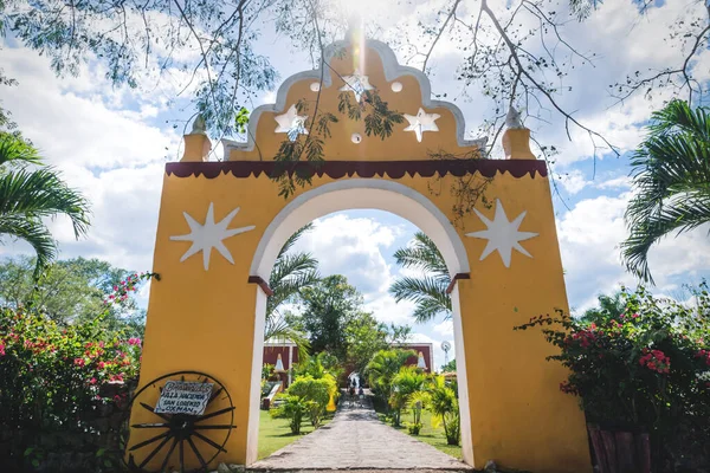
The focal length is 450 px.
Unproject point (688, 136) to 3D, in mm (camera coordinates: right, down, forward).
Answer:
(4011, -1204, 5453)

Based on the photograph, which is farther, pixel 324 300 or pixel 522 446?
pixel 324 300

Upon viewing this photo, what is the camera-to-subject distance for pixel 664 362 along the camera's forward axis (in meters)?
3.99

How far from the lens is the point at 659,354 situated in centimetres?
398

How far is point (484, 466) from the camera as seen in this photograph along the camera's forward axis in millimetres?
4898

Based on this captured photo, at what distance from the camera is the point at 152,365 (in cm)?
534

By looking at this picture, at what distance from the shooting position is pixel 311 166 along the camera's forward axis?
227 inches

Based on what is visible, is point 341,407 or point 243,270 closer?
point 243,270

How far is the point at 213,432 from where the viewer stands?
5.06 meters

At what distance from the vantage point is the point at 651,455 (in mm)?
4367

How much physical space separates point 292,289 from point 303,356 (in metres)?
1.54

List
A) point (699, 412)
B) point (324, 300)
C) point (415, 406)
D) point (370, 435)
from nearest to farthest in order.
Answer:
point (699, 412) → point (370, 435) → point (415, 406) → point (324, 300)

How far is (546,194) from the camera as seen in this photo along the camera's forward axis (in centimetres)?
601

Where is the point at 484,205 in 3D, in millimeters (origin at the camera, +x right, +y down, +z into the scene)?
(1686, -408, 5891)

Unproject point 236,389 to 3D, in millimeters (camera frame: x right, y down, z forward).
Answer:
(-1370, 1765, 5215)

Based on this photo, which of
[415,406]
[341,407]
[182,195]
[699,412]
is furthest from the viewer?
[341,407]

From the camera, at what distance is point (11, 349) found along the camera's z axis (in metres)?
5.05

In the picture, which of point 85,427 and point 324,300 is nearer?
point 85,427

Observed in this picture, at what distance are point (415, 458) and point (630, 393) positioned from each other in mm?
2542

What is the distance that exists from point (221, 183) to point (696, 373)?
5698 millimetres

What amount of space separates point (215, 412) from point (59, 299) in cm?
2035

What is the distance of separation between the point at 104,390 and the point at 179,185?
8.80ft

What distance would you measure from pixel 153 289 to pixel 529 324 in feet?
14.7
